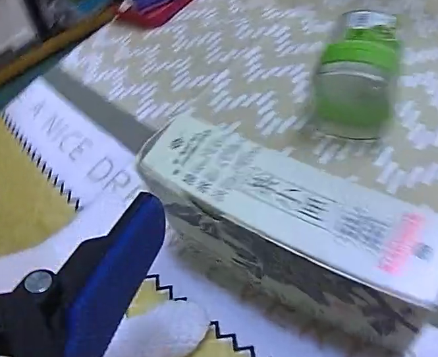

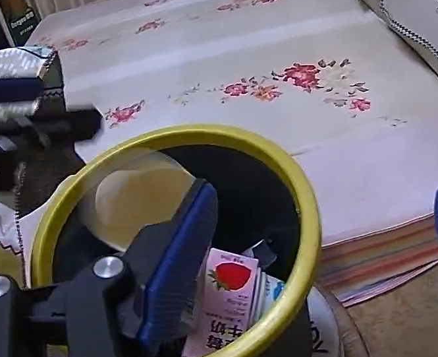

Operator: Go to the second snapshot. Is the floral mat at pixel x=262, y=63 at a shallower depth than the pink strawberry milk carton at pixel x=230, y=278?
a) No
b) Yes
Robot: a) No
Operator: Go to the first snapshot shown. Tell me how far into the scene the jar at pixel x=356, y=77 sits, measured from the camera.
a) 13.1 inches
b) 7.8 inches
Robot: b) 7.8 inches
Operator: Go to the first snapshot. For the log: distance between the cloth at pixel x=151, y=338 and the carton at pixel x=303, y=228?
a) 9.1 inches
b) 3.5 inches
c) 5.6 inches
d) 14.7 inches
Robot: b) 3.5 inches
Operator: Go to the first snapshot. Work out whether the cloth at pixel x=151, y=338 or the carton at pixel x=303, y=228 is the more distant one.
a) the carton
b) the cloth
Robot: b) the cloth
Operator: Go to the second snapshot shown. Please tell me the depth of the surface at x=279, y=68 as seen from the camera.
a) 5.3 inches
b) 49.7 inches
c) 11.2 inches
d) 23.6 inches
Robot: b) 49.7 inches
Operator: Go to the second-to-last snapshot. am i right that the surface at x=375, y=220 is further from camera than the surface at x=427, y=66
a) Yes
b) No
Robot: b) No
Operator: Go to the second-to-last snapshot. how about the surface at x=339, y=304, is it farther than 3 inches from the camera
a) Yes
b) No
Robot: a) Yes
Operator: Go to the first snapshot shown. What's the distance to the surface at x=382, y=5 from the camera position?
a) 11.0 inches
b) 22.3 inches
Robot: a) 11.0 inches
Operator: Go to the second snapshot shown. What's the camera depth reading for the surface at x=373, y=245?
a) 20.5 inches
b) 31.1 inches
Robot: b) 31.1 inches
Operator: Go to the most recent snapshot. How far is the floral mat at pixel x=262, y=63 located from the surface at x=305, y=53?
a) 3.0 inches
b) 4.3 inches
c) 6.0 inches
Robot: c) 6.0 inches
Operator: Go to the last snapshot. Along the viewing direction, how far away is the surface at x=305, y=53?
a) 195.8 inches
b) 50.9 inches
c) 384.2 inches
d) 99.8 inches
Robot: b) 50.9 inches
